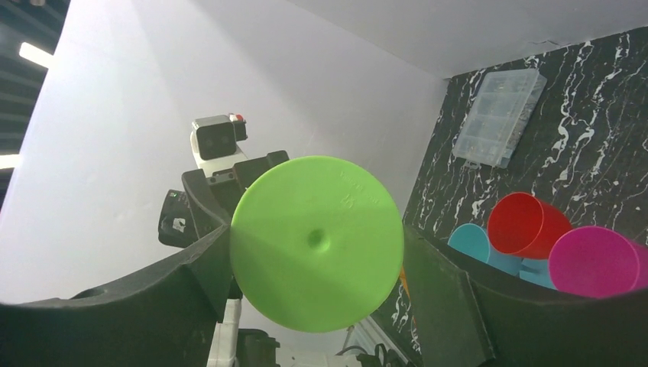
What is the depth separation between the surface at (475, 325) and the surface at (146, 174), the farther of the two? 73.9cm
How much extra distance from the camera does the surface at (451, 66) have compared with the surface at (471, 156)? 16.9cm
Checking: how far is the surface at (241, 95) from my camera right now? 85.1cm
